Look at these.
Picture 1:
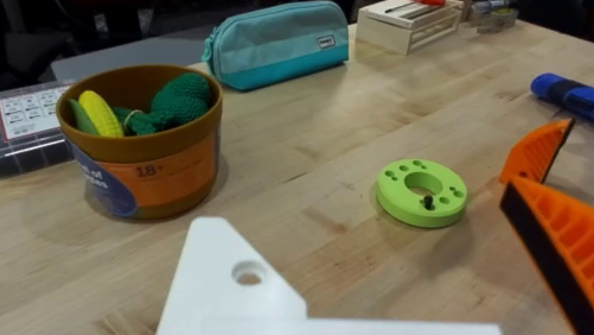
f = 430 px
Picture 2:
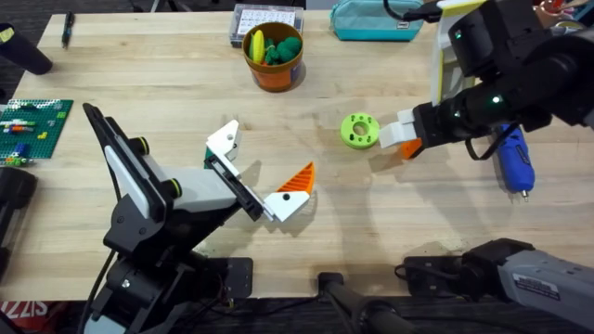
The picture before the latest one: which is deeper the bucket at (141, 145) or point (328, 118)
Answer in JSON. {"answer": "point (328, 118)"}
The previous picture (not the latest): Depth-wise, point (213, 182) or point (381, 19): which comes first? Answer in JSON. {"answer": "point (213, 182)"}
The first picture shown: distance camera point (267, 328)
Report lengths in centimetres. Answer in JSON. {"answer_cm": 6.9}
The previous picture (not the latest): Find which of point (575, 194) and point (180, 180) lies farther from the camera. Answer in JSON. {"answer": "point (575, 194)"}
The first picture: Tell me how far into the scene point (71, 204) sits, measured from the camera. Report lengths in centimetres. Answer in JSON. {"answer_cm": 41.2}
